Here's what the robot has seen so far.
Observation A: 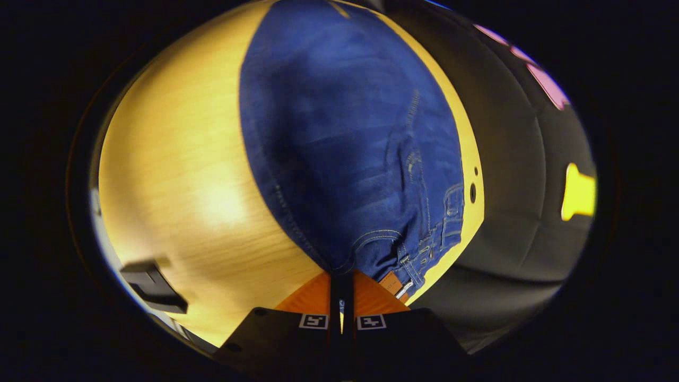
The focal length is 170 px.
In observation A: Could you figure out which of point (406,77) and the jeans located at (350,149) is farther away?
point (406,77)
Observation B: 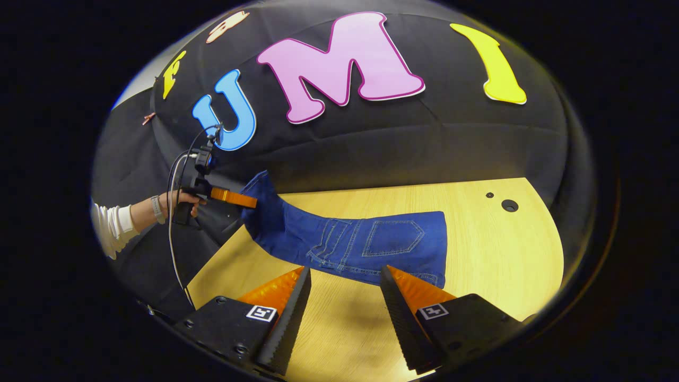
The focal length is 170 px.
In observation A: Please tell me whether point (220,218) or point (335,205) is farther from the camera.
point (335,205)
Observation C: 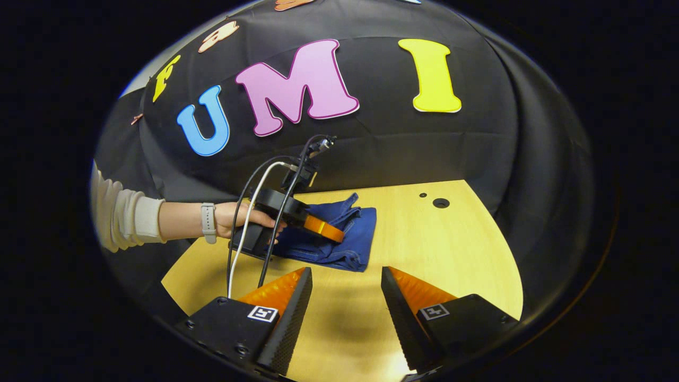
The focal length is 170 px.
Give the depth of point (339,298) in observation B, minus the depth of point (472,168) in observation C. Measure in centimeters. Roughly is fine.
-20
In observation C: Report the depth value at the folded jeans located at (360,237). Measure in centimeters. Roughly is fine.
40
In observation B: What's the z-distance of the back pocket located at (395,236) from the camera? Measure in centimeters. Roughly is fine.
36
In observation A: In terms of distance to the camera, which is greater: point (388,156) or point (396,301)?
point (388,156)
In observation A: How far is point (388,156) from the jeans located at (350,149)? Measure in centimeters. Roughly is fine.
4
